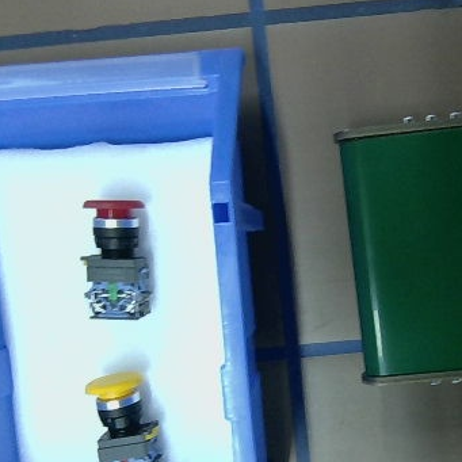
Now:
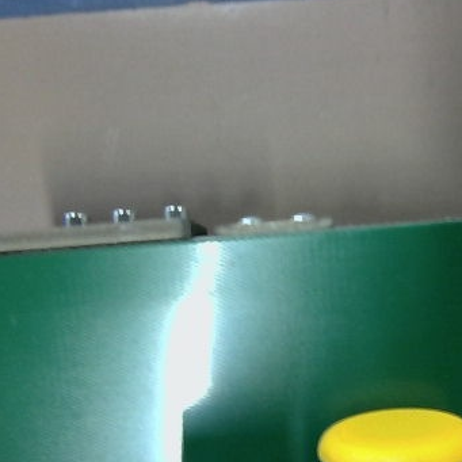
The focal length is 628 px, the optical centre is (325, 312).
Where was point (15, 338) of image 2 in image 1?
[390, 175]
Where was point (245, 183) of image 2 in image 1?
[454, 107]
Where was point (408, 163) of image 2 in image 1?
out of view
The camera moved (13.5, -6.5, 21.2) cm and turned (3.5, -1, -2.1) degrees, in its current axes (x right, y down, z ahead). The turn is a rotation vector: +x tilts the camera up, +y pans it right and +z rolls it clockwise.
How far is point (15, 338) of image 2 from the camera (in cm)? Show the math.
Same point in image 1: (390, 175)
Lens distortion: small
With the camera's turn undone = (390, 175) rotated by (-3.5, 1, 2.1) degrees = (405, 217)
Disparity in x = 405 - 15 = 390 px
Pixels from centre = 405 - 325 = 80 px
Depth = (focal length * move right - pixels from centre * move ahead) / disparity = (628 * 13.5 - 80 * 21.2) / 390 = (8478 - 1696) / 390 = 6782 / 390 = 17.4 cm
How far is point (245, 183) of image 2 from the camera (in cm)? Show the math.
Same point in image 1: (454, 107)
Lens distortion: small
With the camera's turn undone = (454, 107) rotated by (-3.5, 1, 2.1) degrees = (470, 153)
Disparity in x = 470 - 245 = 225 px
Pixels from centre = 470 - 325 = 145 px
Depth = (focal length * move right - pixels from centre * move ahead) / disparity = (628 * 13.5 - 145 * 21.2) / 225 = (8478 - 3074) / 225 = 5404 / 225 = 24.0 cm
